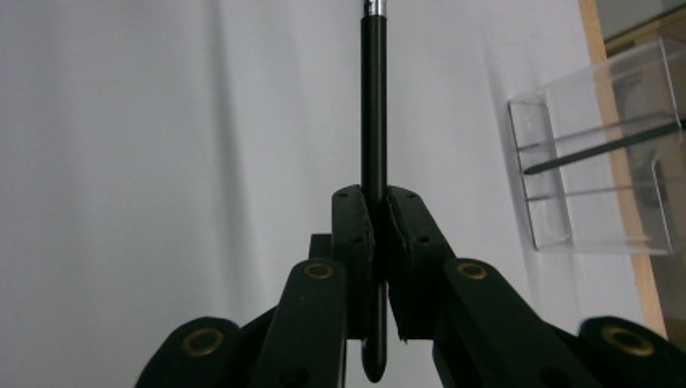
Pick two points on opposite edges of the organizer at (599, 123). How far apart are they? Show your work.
Real size ~ 12.5 cm
Edges: (597, 65), (597, 251)
Apparent size = 251 - 65 = 186 px
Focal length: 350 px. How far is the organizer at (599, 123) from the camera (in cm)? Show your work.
Depth = focal length * real size / apparent size = 350 * 12.5 / 186 = 23.5 cm
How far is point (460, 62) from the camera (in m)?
0.271
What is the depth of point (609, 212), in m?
0.232
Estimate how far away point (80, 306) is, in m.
0.138
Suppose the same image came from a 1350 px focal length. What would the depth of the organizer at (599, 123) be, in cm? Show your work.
Depth = focal length * real size / apparent size = 1350 * 12.5 / 186 = 90.7 cm
